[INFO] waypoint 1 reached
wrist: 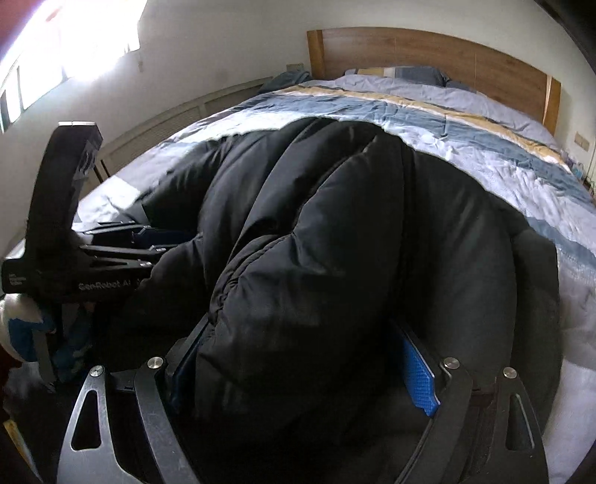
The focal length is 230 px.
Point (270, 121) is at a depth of 63.5 centimeters.
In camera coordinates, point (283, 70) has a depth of 146.4 centimeters.
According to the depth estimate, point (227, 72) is 121.4 centimeters from the camera.
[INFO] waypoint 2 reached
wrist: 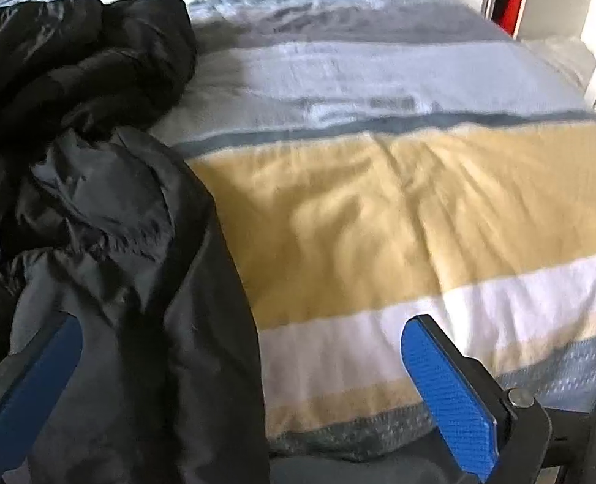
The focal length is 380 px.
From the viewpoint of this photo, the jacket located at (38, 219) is 22.7 centimeters away.
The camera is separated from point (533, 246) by 28.1 centimeters.
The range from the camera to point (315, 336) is 23.4 centimeters.
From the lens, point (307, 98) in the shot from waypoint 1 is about 88.4 centimeters away.
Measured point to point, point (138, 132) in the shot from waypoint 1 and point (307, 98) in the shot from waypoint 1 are 98.0 centimeters apart.
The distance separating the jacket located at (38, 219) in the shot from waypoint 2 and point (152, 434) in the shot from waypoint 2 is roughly 18.0 centimeters.
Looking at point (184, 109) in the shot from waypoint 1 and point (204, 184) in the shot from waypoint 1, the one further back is point (184, 109) in the shot from waypoint 1.
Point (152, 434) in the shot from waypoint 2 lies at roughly 14.9 centimeters from the camera.
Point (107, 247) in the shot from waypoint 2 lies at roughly 23.1 centimeters from the camera.
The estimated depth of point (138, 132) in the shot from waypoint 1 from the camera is 93.6 centimeters.
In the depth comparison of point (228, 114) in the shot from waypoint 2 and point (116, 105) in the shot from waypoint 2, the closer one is point (116, 105) in the shot from waypoint 2.
